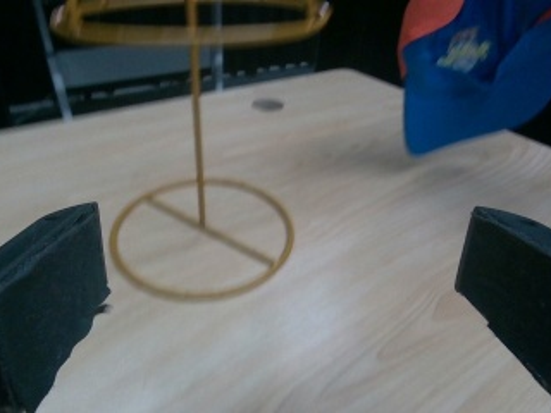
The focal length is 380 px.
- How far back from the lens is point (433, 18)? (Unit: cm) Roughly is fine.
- 29 centimeters
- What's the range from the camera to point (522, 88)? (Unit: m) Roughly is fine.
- 0.36 meters
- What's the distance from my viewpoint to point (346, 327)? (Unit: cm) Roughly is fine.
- 26 centimeters
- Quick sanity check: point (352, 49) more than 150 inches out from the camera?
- no
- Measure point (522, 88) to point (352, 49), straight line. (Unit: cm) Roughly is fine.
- 134 centimeters
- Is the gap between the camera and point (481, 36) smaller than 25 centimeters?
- no
